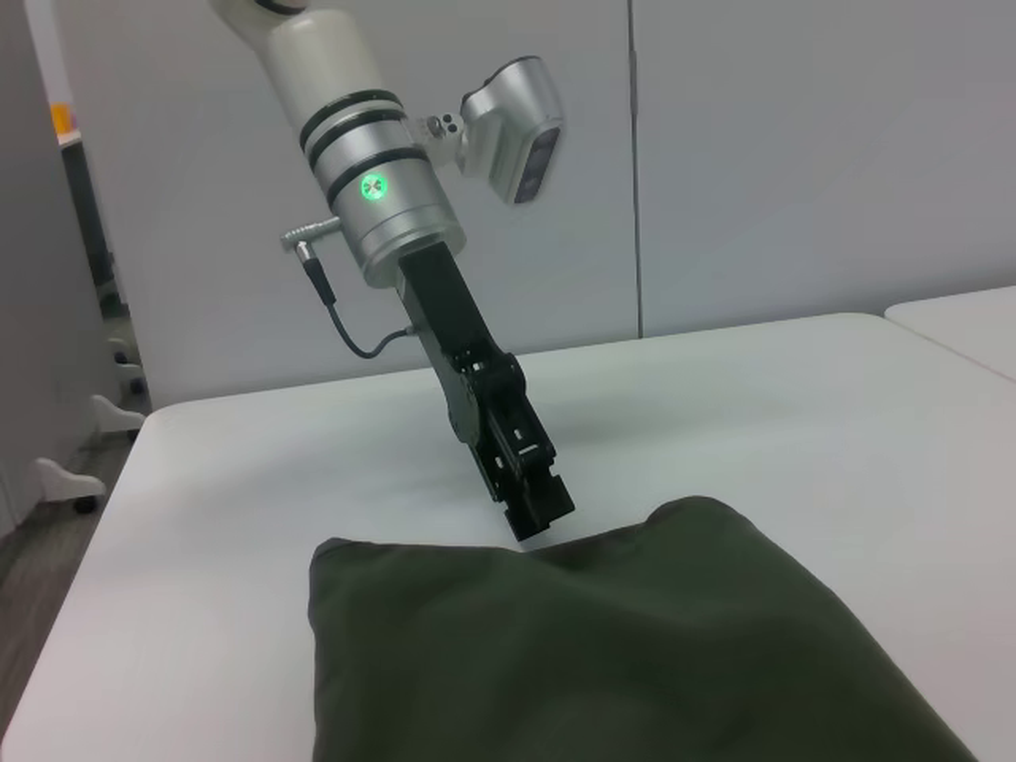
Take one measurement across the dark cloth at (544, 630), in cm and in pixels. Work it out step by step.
True span ~ 23.1 cm
Opposite edges: (313, 630), (864, 630)
Apparent span = 864 - 313 = 551 px
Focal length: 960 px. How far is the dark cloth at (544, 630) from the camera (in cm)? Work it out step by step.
Distance from the camera = focal length * true span / apparent span = 960 * 23.1 / 551 = 40.2 cm
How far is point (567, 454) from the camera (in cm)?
60.4
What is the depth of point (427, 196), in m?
0.485
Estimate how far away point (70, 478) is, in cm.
216.7
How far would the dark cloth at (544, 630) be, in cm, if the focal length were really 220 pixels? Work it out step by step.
Distance from the camera = focal length * true span / apparent span = 220 * 23.1 / 551 = 9.2 cm
